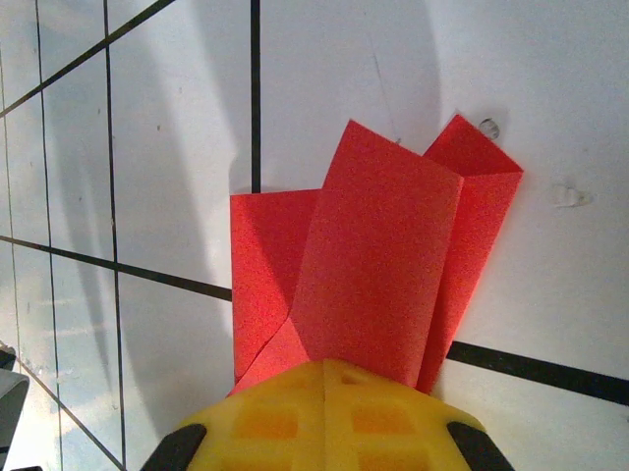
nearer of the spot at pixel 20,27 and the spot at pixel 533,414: The spot at pixel 533,414
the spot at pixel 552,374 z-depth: 6 centimeters
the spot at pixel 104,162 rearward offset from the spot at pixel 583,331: 12 centimeters
